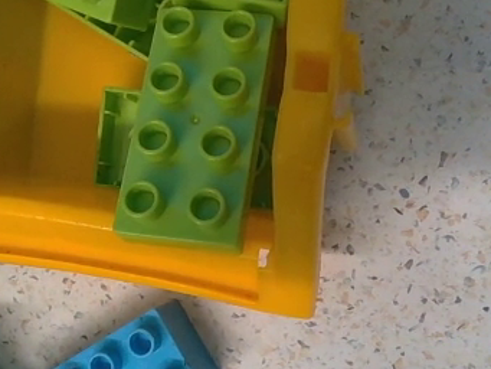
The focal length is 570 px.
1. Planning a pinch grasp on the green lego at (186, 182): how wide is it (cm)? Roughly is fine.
About 3 centimeters, judging by the image.
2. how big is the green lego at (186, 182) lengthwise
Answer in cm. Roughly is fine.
6 centimeters end to end.
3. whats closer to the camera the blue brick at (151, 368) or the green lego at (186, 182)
the green lego
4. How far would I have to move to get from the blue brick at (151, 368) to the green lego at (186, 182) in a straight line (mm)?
Just about 71 millimeters.
